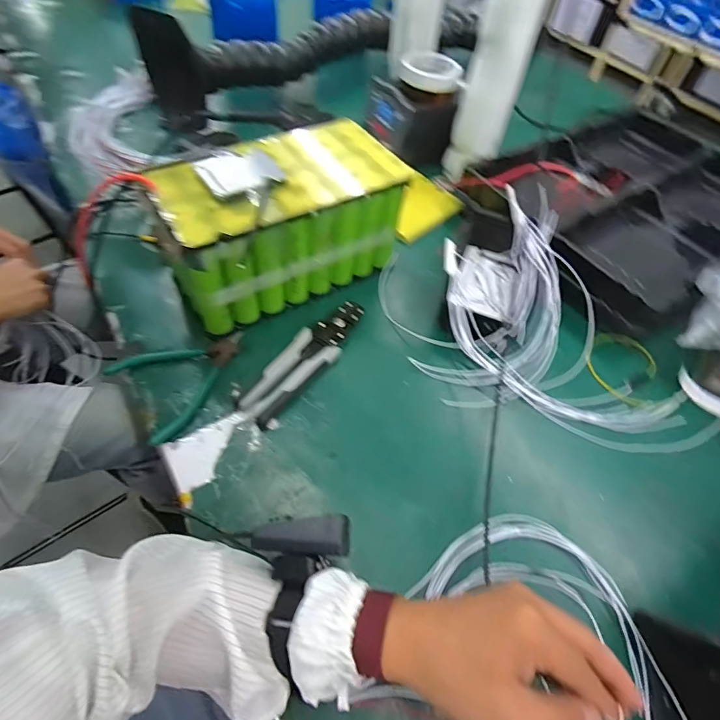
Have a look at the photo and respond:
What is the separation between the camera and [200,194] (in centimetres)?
43.4

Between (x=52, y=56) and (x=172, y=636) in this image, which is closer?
(x=172, y=636)

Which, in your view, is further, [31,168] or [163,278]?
[31,168]

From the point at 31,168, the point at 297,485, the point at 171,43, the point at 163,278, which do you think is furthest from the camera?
the point at 31,168

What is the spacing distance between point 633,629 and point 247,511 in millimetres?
350

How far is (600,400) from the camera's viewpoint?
19.58 inches

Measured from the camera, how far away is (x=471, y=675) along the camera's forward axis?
0.816 feet

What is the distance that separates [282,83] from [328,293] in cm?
59.2

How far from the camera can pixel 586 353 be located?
521 millimetres

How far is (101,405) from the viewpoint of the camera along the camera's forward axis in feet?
1.930

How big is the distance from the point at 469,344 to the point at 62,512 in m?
0.945

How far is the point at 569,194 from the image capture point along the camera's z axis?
2.203ft

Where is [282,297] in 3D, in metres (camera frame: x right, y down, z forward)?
(-0.094, -0.076, 0.522)

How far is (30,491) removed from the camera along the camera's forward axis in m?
0.597

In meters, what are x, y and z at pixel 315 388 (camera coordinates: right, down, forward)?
(-0.049, 0.032, 0.473)

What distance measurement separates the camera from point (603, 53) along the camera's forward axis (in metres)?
1.736

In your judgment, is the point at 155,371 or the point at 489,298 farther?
the point at 489,298

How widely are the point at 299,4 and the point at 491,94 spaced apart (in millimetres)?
1265

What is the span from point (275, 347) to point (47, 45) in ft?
3.830

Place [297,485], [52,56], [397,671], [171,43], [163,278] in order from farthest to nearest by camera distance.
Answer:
1. [52,56]
2. [171,43]
3. [163,278]
4. [297,485]
5. [397,671]

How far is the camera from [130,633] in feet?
0.928

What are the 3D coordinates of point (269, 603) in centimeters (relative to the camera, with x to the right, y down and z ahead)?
(-6.2, 16.7, 29.4)

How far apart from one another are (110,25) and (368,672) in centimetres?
161.6
